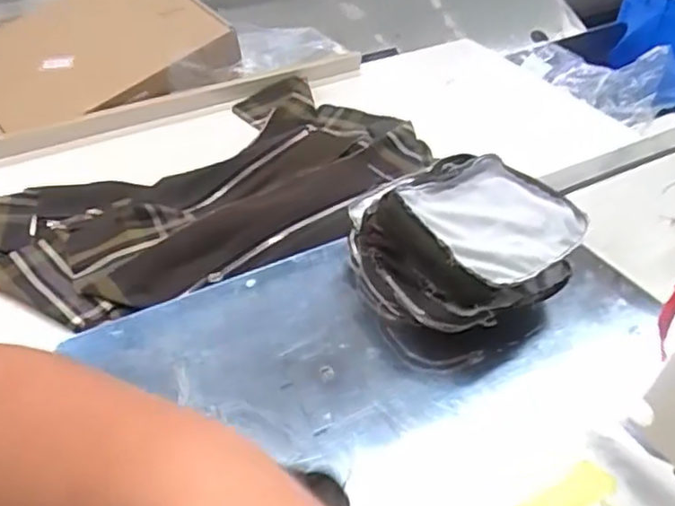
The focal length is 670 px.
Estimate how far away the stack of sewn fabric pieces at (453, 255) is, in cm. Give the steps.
Edge pixels: (347, 237), (584, 237)
Actual span ~ 19.4 cm
Span in pixels = 584 - 347 = 237 px
Distance from the camera = focal length * actual span / span in pixels = 670 * 19.4 / 237 = 54.8 cm
